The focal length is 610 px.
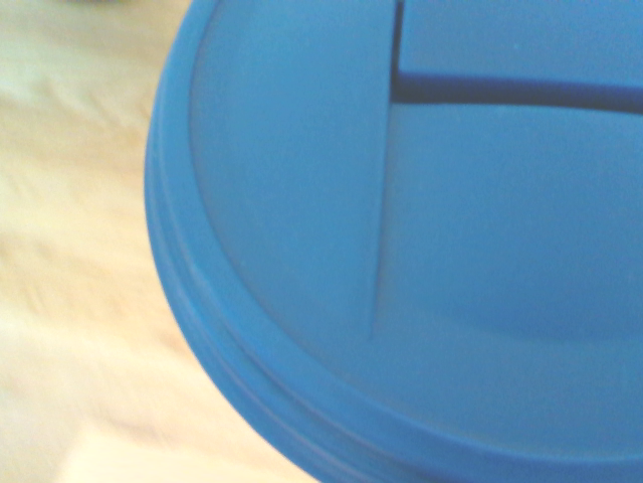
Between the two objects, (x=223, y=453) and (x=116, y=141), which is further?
(x=116, y=141)

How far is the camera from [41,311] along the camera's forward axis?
0.381 metres

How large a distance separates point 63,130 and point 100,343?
0.156 metres

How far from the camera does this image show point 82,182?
16.26 inches

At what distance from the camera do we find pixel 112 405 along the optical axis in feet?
1.184

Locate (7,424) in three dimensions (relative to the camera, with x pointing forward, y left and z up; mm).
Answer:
(357, 183, -109)

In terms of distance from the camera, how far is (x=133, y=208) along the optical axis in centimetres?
40.6

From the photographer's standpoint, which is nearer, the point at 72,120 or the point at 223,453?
the point at 223,453

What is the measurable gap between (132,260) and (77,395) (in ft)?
0.286

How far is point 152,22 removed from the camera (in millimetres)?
463

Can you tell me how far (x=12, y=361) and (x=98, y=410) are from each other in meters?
0.062

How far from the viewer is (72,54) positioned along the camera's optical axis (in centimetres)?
45.1

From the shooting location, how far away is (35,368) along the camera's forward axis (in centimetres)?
36.8

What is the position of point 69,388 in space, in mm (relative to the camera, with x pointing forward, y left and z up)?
(364, 150, -91)

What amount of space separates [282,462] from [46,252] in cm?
20.0

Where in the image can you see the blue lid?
(291, 220)

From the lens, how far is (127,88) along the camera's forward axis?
1.447ft
